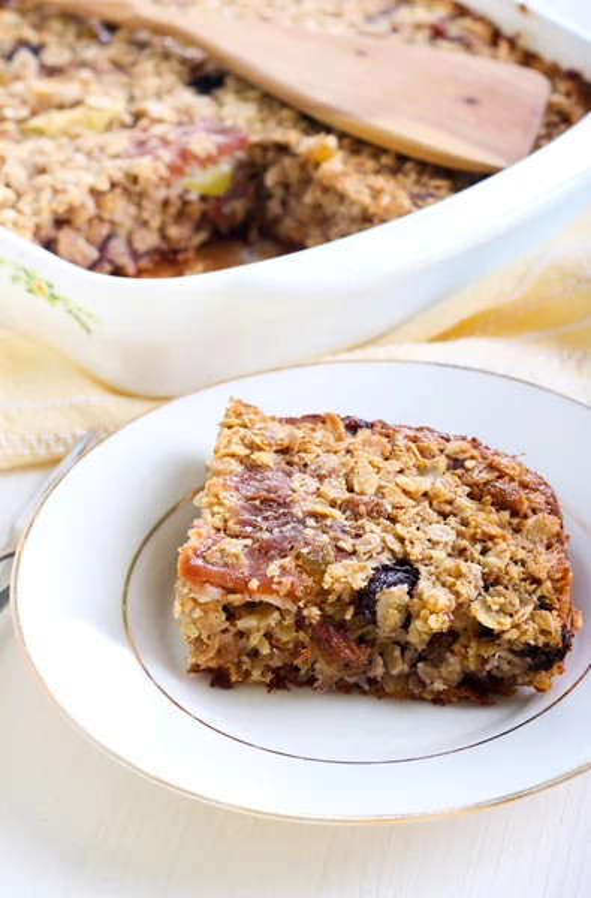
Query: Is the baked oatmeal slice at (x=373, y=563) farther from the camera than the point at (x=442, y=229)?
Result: no
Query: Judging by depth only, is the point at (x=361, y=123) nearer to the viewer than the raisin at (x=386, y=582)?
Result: no
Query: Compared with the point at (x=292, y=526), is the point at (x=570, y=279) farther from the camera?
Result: yes
